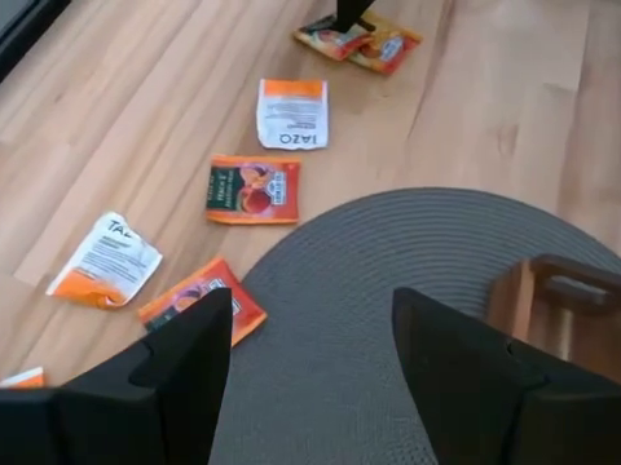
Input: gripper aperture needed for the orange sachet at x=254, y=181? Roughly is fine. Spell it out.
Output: seven centimetres
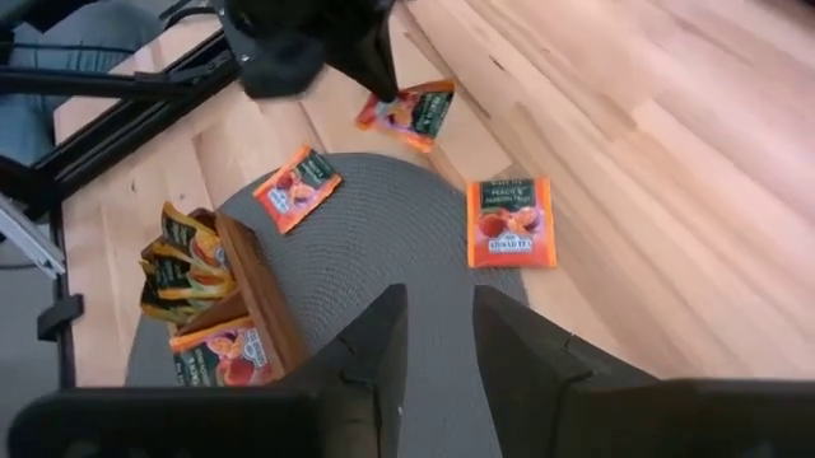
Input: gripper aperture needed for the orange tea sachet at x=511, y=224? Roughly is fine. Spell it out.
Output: six centimetres
